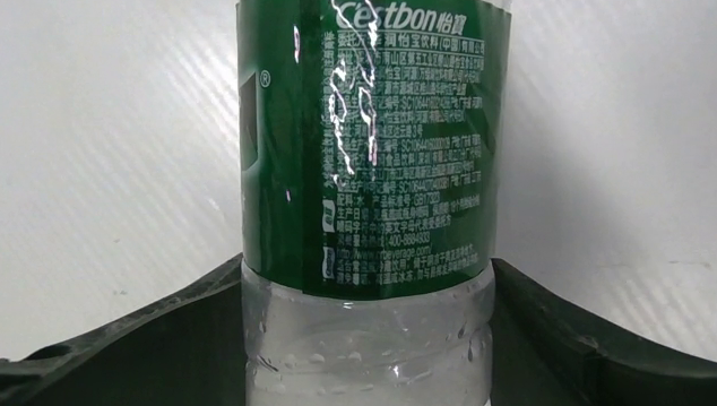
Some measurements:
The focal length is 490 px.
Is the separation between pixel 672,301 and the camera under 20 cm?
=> Yes
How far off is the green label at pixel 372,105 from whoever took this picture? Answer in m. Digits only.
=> 0.084
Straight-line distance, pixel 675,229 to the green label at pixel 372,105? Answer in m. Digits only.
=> 0.110
